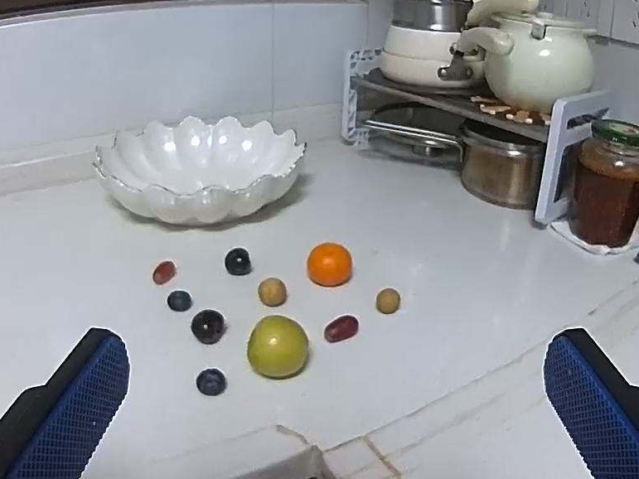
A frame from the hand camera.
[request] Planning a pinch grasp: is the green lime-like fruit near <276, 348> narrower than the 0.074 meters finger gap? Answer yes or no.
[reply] yes
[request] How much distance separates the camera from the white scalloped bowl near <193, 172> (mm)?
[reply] That's 734 millimeters.
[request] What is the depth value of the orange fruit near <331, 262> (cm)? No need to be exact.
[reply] Estimated at 49 centimeters.
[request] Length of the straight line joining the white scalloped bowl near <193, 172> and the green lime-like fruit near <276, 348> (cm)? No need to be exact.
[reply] Best guess: 43 centimeters.
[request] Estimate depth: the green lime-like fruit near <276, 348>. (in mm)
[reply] Roughly 359 millimeters.
